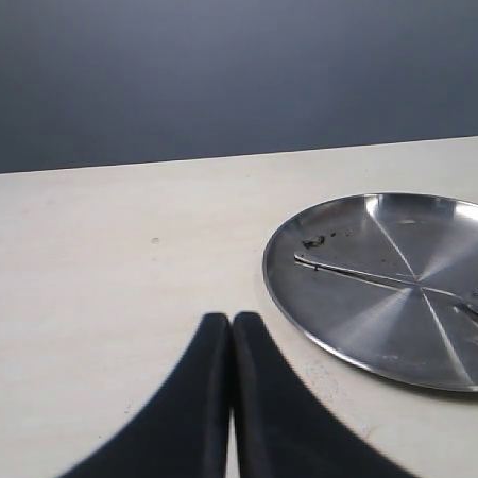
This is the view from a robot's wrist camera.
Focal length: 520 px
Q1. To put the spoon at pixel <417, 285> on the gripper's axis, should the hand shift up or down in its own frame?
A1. Down.

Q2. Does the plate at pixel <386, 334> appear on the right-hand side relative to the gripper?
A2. Yes.

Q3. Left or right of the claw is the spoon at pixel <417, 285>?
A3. Right.

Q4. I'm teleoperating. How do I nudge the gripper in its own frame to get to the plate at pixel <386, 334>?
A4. 118 mm right / 149 mm down / 233 mm forward.

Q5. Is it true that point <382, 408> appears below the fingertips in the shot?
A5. Yes.

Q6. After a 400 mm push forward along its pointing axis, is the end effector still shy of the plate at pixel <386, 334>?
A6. No.

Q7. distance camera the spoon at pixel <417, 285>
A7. About 436 mm.

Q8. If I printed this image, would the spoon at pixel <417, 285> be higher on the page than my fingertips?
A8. Yes.

